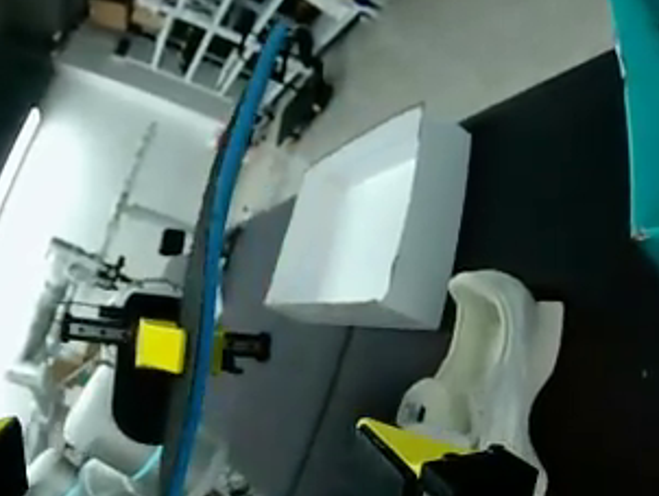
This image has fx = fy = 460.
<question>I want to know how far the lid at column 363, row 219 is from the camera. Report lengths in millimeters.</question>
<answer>870 mm</answer>
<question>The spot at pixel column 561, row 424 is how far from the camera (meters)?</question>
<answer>0.378 m</answer>
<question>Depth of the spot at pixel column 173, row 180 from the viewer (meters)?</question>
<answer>4.944 m</answer>
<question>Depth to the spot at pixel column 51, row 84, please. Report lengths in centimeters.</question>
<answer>438.4 cm</answer>
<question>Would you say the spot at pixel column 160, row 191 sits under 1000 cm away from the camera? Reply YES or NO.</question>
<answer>YES</answer>
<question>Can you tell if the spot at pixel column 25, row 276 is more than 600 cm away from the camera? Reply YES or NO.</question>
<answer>NO</answer>
